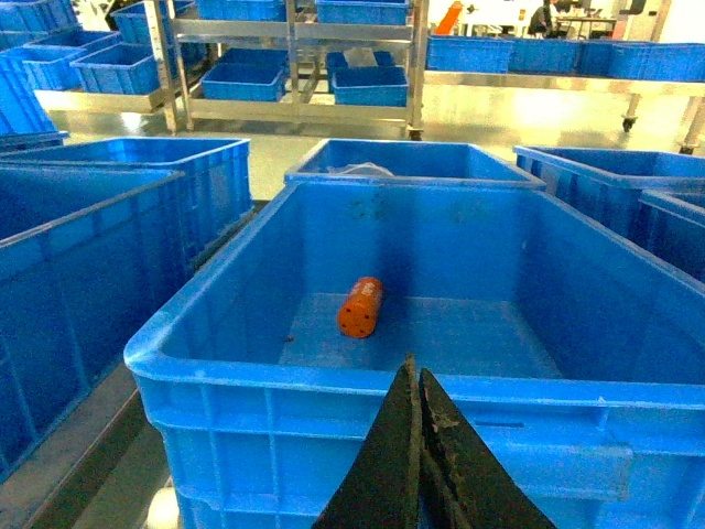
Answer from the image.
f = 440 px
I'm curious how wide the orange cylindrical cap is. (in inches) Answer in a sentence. It measures about 1.6 inches.
